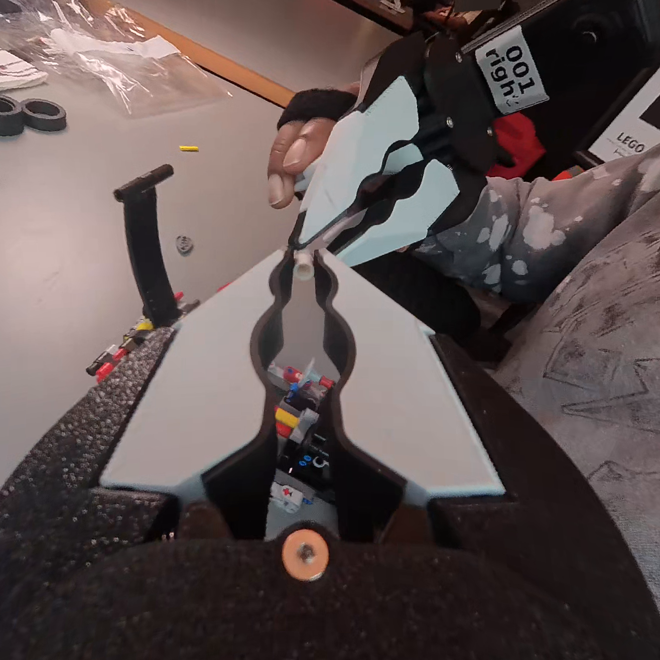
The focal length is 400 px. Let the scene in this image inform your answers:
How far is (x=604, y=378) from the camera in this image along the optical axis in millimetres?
247

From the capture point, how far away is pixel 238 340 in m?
0.09

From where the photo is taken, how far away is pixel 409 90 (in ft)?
0.61

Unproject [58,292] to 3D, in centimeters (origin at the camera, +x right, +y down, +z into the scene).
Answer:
(-20.6, -3.0, 29.2)

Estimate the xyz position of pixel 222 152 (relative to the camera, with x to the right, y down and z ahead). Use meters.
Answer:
(-0.144, -0.237, 0.507)

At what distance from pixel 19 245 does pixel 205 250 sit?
149mm

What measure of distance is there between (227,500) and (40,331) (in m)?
0.27

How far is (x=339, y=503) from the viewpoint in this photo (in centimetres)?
27.5

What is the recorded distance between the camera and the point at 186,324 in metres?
0.10

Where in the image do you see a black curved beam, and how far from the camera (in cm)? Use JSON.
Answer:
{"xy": [144, 246], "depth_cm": 21.6}

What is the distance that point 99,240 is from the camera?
33.7 cm

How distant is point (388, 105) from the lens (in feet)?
0.57

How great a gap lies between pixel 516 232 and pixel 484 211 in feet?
0.15

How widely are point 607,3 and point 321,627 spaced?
0.746 ft

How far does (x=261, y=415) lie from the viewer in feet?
0.25
